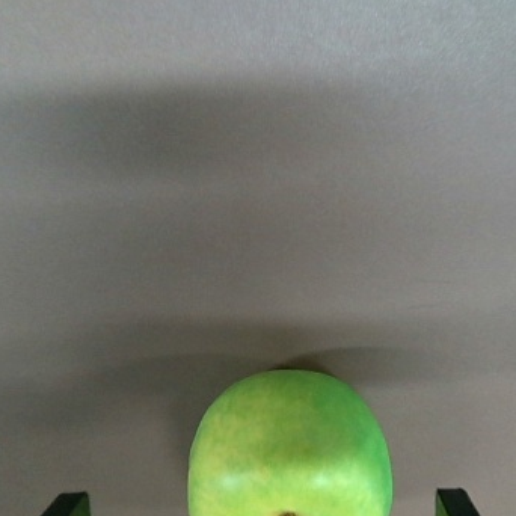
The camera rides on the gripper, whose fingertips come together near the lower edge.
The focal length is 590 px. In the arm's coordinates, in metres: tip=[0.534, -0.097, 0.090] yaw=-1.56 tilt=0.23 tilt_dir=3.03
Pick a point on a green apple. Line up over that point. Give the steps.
Green apple: pixel (290, 471)
Spot straight below the gripper: (278, 372)
Offset right in the picture: about 0.006 m
Offset up in the picture: about -0.020 m
Picture right, in the arm's axes = (cos(yaw), sin(yaw)) = (cos(-1.56), sin(-1.56)) = (0.011, -1.000)
Picture up, in the arm's axes = (-sin(yaw), cos(yaw)) = (1.000, 0.011)
Move = offset right * picture right + offset up * picture up = 0.006 * (0.011, -1.000) + (-0.020) * (1.000, 0.011) = (-0.020, -0.006) m
Target = tip + move = (0.534, -0.097) + (-0.020, -0.006) = (0.514, -0.103) m
Distance to move = sqrt((-0.020)^2 + (-0.006)^2) = 0.021 m
Already lined up (within 0.02 m)? 0.021 >= 0.02, so no
